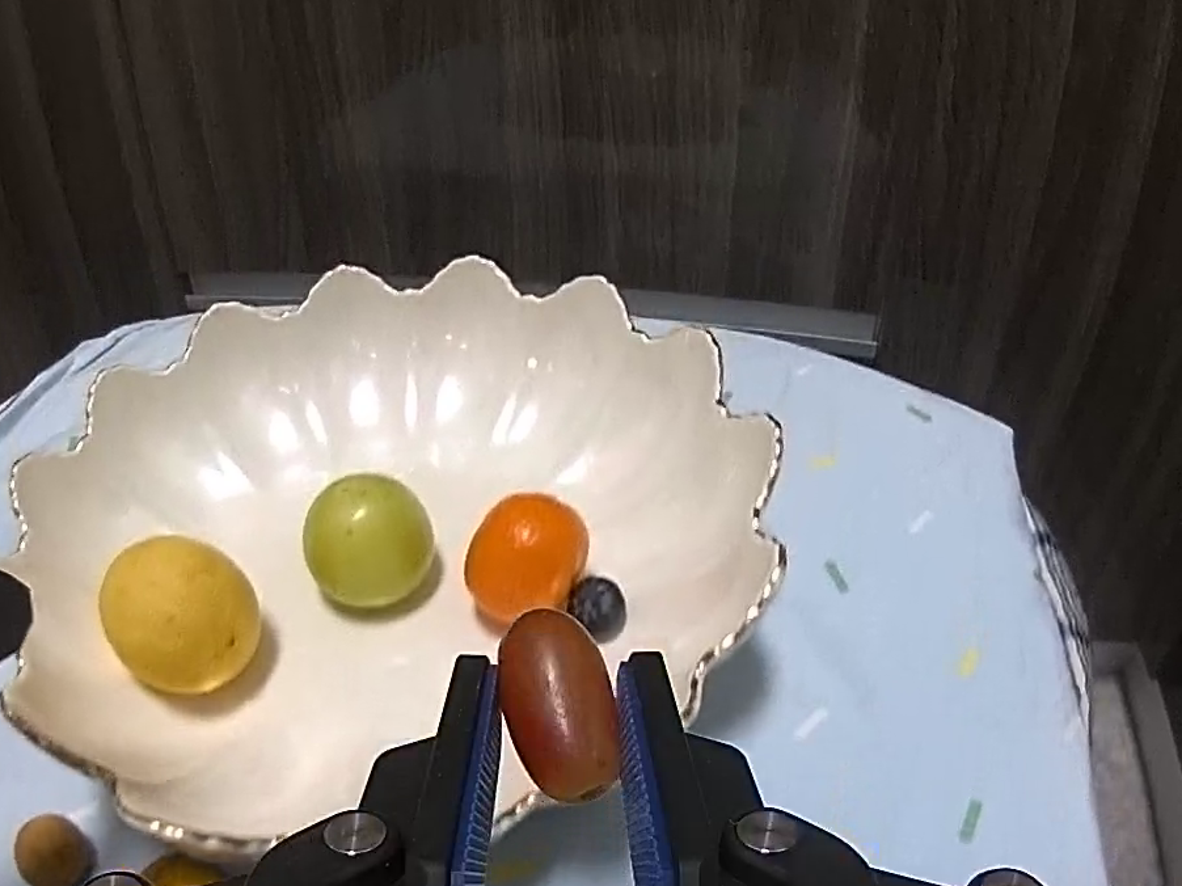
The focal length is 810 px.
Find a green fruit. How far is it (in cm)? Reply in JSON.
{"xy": [364, 531], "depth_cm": 27.1}
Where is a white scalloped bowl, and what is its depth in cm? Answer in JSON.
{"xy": [467, 388], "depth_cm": 36.2}
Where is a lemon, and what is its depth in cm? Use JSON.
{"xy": [176, 602], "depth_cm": 23.3}
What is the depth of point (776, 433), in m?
0.261
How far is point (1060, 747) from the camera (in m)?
0.222
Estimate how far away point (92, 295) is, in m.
0.682
